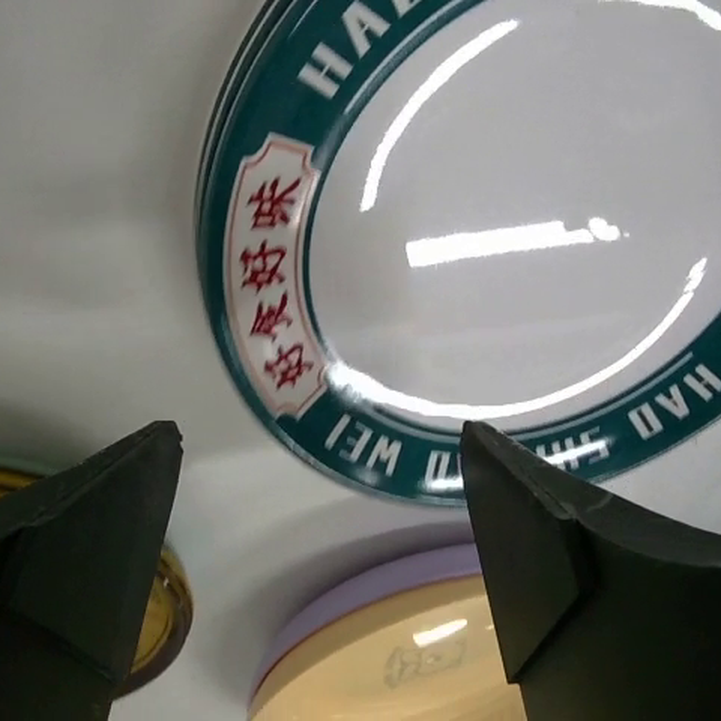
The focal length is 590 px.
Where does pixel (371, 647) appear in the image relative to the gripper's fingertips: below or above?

below

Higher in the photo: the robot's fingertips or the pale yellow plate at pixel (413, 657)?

the robot's fingertips

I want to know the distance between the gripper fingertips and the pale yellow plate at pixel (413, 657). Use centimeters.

21.2 centimeters

